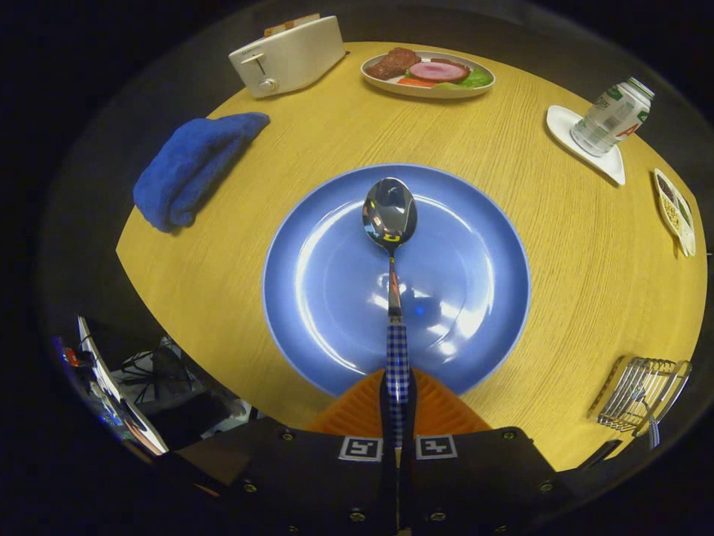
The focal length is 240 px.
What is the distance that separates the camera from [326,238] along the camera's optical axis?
0.665ft

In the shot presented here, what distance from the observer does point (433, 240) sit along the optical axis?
18.9 cm

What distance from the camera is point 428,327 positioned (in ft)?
0.580

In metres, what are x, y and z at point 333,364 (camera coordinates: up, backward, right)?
(-0.086, -0.179, -0.021)

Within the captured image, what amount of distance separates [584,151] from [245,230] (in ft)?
1.458

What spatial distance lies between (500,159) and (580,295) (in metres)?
0.184

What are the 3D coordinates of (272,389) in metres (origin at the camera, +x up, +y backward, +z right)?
(-0.131, -0.199, -0.088)

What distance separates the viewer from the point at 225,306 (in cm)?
22.5

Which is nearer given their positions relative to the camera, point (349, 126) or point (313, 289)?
point (313, 289)

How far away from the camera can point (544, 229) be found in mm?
180

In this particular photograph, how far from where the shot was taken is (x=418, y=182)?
0.188 m

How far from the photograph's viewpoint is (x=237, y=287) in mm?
226

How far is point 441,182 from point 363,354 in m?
0.172

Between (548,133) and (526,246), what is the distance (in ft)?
0.703

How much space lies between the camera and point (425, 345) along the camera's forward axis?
17.4 centimetres

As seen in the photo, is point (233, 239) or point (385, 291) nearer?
point (385, 291)
